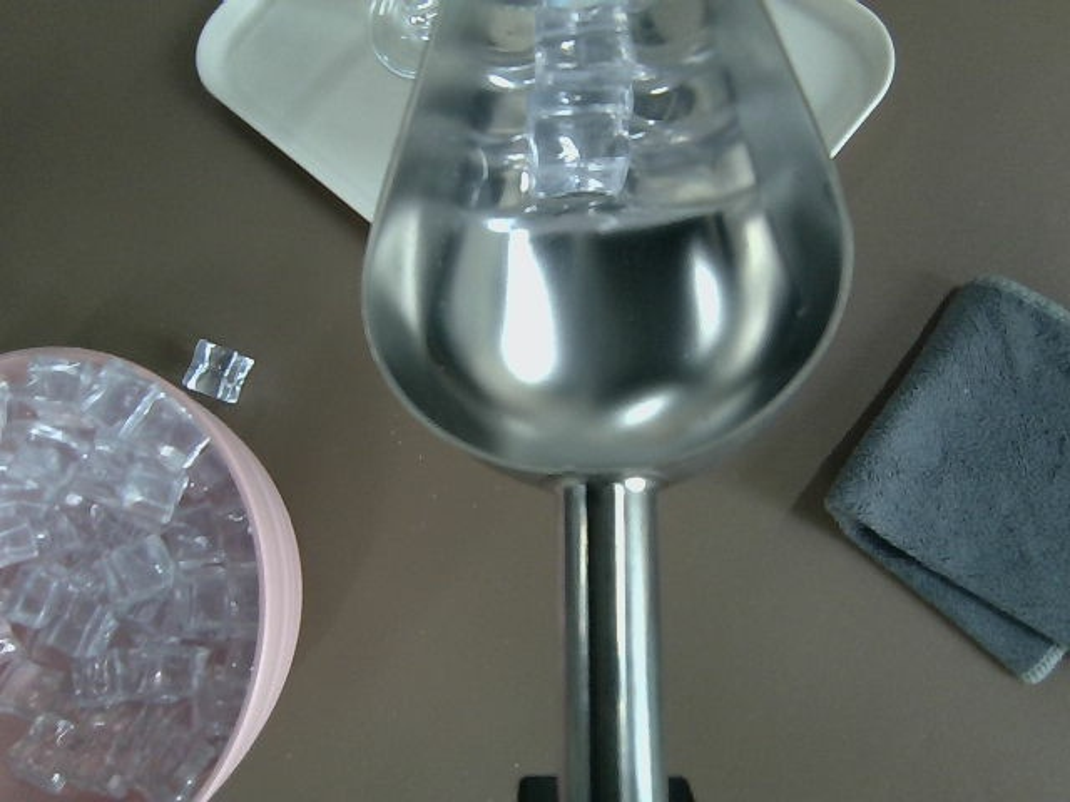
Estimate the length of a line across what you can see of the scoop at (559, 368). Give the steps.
Real size ~ 7.2 cm
Opposite edges: (363, 308), (754, 429)
Size in the image = sqrt((754 - 363)**2 + (429 - 308)**2) = 409 px
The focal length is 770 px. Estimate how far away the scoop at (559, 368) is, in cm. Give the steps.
Distance from the camera = focal length * real size / size in the image = 770 * 7.2 / 409 = 13.6 cm
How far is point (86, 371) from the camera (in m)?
0.325
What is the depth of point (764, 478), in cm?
34.8
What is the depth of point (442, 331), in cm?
13.9
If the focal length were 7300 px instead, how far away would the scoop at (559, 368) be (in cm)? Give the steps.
Distance from the camera = focal length * real size / size in the image = 7300 * 7.2 / 409 = 128.5 cm
